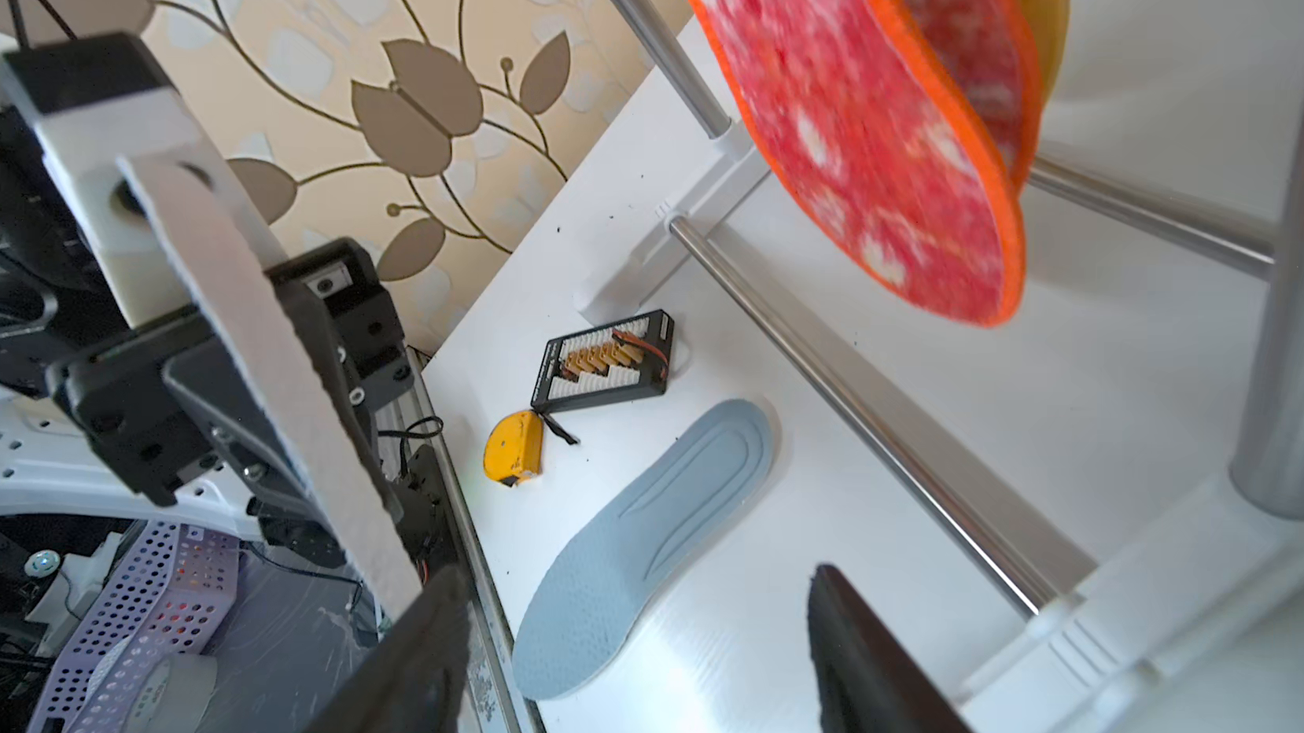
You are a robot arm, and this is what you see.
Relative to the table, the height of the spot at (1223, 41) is 0.0 cm.
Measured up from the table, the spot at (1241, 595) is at 2.5 cm.
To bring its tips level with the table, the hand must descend 22.3 cm.
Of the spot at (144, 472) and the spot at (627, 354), the spot at (627, 354) is lower.
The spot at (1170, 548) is 4.0 cm above the table.
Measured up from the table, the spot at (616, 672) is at 0.0 cm.
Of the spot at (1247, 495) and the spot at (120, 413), the spot at (120, 413) is higher.
